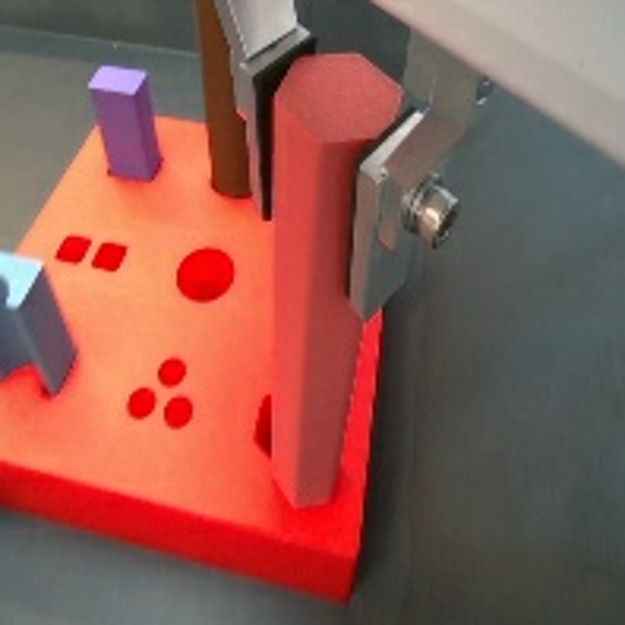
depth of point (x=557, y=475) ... 19 centimetres
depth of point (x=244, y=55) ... 14 centimetres
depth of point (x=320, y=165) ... 13 centimetres
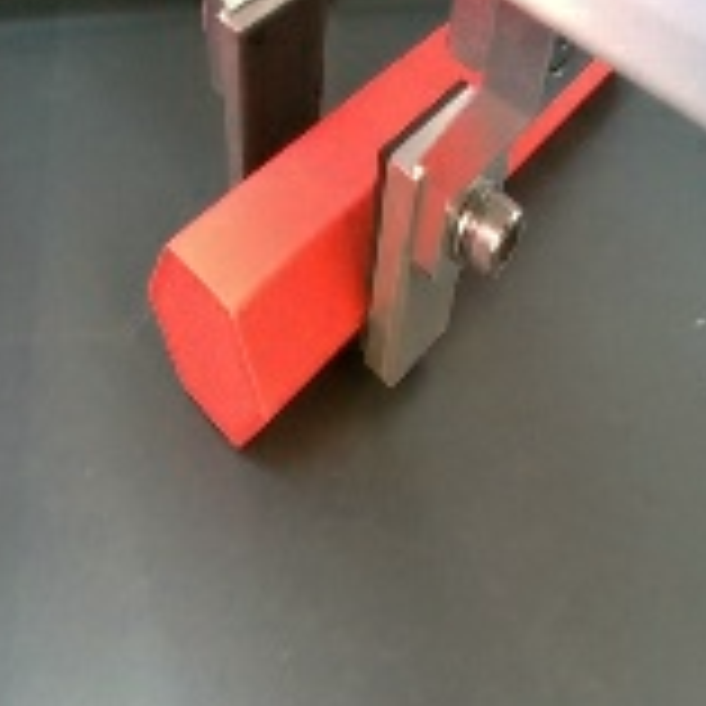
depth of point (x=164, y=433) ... 14 centimetres
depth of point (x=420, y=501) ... 13 centimetres
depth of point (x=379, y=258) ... 13 centimetres
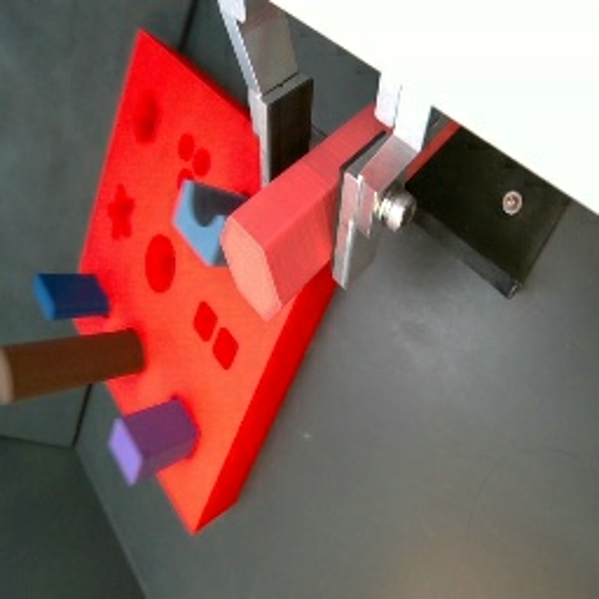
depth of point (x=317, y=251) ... 14 centimetres
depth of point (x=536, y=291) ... 20 centimetres
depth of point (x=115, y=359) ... 30 centimetres
